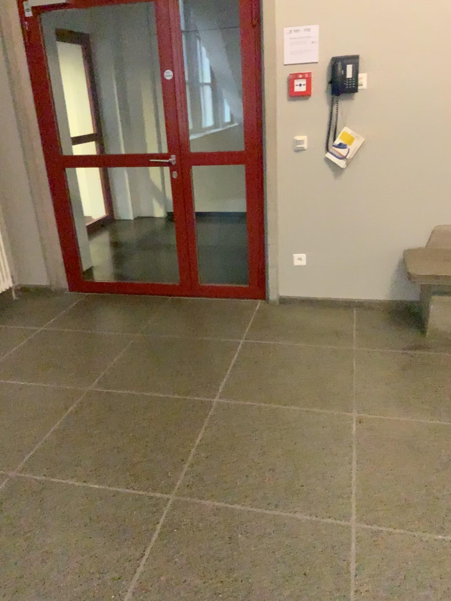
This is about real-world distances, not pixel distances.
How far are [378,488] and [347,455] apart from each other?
21 centimetres

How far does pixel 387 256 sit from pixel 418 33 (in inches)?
53.3

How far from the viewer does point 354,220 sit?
11.1 ft

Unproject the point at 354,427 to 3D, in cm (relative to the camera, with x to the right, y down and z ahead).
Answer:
(60, 62, 231)

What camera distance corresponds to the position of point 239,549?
5.64 ft

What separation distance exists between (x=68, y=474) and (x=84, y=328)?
151 cm

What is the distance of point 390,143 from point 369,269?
85cm

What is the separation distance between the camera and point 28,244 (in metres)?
4.09

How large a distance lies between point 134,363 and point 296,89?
198cm

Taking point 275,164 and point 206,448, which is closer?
point 206,448

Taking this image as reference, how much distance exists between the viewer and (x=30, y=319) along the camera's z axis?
3676 mm

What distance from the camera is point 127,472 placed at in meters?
2.10

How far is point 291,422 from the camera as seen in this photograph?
2.38 m

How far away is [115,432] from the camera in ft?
7.77

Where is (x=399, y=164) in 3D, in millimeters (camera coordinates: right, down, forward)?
(1109, -822, 3174)

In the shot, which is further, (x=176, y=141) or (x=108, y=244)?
(x=108, y=244)

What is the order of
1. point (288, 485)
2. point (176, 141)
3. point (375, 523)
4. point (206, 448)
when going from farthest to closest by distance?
point (176, 141), point (206, 448), point (288, 485), point (375, 523)

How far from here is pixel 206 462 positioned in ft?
7.02

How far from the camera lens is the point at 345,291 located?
359 cm

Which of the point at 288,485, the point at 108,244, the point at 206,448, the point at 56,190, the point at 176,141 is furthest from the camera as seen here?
the point at 108,244

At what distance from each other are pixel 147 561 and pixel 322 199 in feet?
8.10

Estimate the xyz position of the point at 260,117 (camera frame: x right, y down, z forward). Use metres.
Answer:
(0.24, -1.18, 3.33)

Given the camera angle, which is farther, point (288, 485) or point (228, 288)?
point (228, 288)
